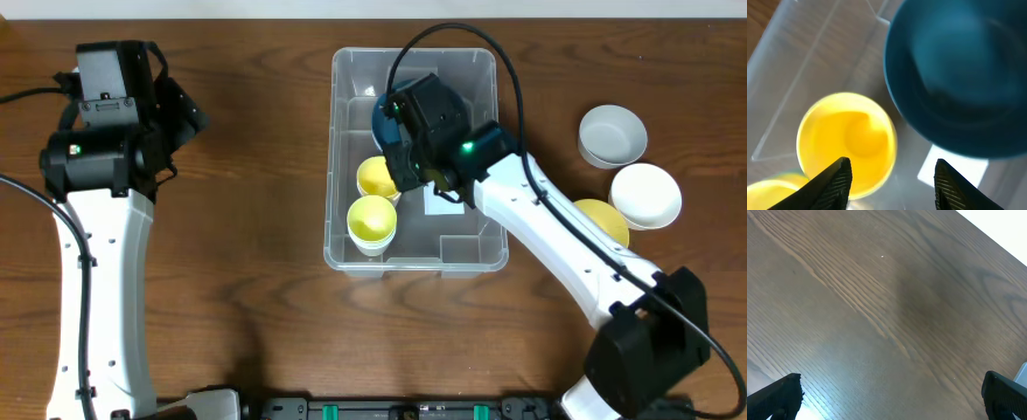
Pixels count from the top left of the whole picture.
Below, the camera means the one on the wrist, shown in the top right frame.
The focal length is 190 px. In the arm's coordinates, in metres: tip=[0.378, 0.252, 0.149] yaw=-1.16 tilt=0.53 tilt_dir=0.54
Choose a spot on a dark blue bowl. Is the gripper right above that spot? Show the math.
Dark blue bowl: at (980, 76)
Going straight down, the gripper lands at: (900, 142)
Offset right in the image: about 0.093 m
Offset up in the image: about 0.079 m
Image right, in the arm's axes = (cos(yaw), sin(yaw)) = (cos(-1.16), sin(-1.16)) = (0.399, -0.917)
Image up, in the arm's axes = (-sin(yaw), cos(yaw)) = (0.917, 0.399)
Move = offset right * image right + offset up * image up = 0.093 * (0.399, -0.917) + 0.079 * (0.917, 0.399) = (0.110, -0.054) m
Target = tip + move = (0.378, 0.252) + (0.110, -0.054) = (0.488, 0.198) m
Length of the move = sqrt(0.110^2 + (-0.054)^2) = 0.123 m
Lined up (within 0.02 m)? 0.123 >= 0.02, so no
